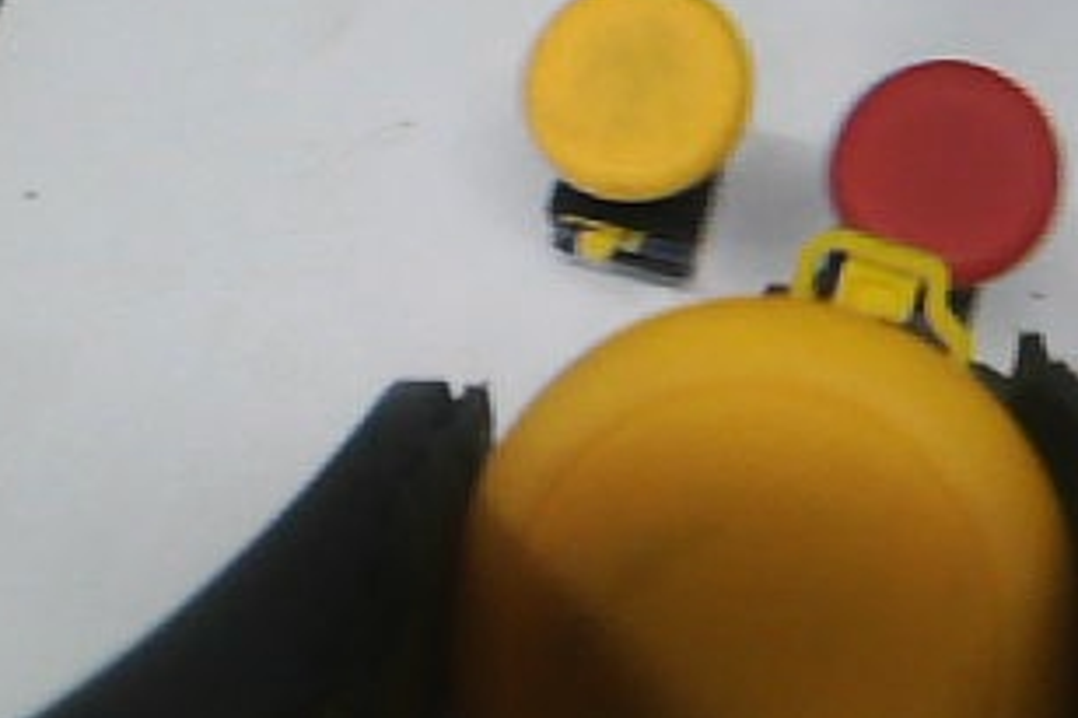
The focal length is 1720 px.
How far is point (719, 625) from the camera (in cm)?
10.2
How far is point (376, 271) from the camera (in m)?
0.342
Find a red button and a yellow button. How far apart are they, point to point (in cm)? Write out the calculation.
Red button: at (943, 159), depth ≈ 27.8 cm
Yellow button: at (642, 71), depth ≈ 28.2 cm
Gap in the image plane ≈ 5.1 cm
Depth gap = 28.2 − 27.8 = 0.4 cm
Distance = √(gap in the image plane² + depth gap²) = √(5.1² + 0.4²) = 5.1 cm
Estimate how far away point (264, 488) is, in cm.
32.9
